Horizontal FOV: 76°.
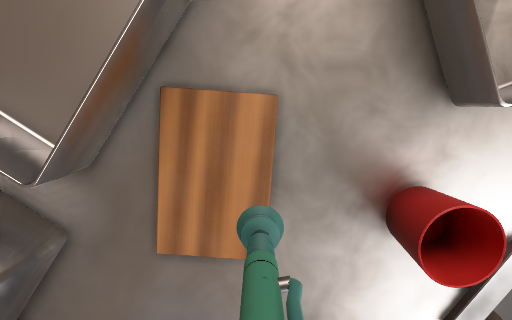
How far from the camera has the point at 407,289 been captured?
0.372 m

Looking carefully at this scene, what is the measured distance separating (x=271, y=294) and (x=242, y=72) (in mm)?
247

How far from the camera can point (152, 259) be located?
0.367 metres

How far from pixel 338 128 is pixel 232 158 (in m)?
0.115

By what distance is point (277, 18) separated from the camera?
1.064ft

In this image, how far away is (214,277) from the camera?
370 millimetres

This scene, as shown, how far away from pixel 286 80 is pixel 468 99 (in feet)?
0.563

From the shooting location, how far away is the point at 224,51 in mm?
330

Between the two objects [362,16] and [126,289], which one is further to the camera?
[126,289]

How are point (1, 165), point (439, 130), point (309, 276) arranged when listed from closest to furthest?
point (1, 165)
point (439, 130)
point (309, 276)

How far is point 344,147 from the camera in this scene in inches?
13.59

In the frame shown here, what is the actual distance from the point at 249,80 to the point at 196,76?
5.4 centimetres

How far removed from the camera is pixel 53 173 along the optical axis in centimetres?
27.7

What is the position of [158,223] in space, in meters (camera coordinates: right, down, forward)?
(-0.105, 0.068, 0.351)

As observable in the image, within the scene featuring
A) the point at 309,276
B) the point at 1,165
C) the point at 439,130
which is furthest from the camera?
the point at 309,276

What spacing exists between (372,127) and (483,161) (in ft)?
0.411

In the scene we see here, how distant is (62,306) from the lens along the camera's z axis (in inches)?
14.82

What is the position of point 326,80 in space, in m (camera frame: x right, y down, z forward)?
(0.072, -0.081, 0.334)

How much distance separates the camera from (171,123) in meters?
0.334

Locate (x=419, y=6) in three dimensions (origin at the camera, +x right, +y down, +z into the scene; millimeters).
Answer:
(161, -151, 322)

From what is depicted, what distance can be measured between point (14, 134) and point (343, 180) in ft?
1.099

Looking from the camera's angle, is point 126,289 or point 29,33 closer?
point 29,33

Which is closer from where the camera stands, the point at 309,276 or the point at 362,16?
the point at 362,16
